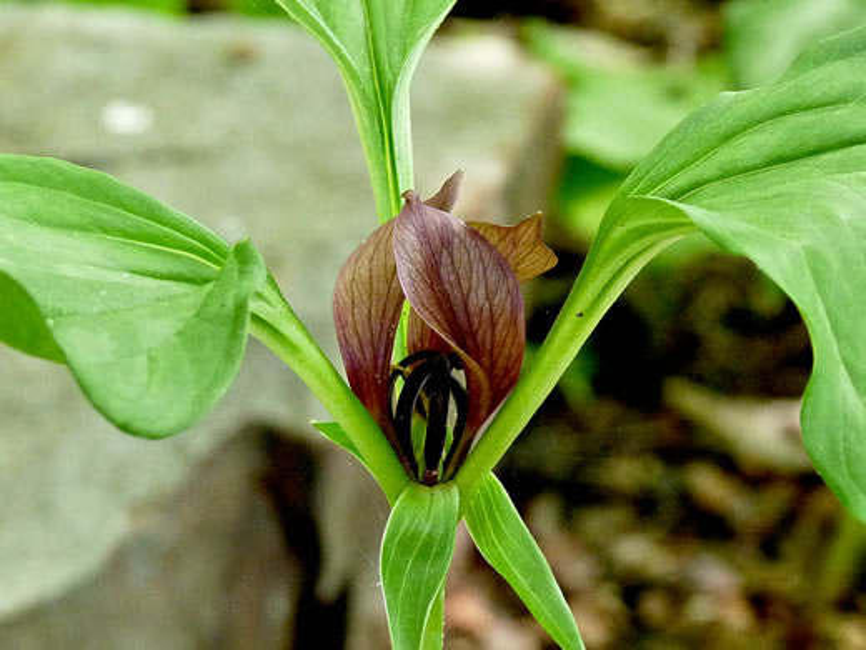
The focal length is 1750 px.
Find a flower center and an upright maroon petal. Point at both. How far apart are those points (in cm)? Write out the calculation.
Flower center: at (428, 412), depth ≈ 19.9 cm
Upright maroon petal: at (463, 299), depth ≈ 19.4 cm
Difference across the image ≈ 1.3 cm
Depth difference = 19.9 − 19.4 = 0.5 cm
Total distance = √(difference across the image² + depth difference²) = √(1.3² + 0.5²) = 1.4 cm
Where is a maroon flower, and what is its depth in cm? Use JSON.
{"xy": [440, 325], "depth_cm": 19.4}
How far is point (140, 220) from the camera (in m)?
0.194
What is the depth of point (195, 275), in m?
0.187
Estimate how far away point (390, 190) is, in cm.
21.0
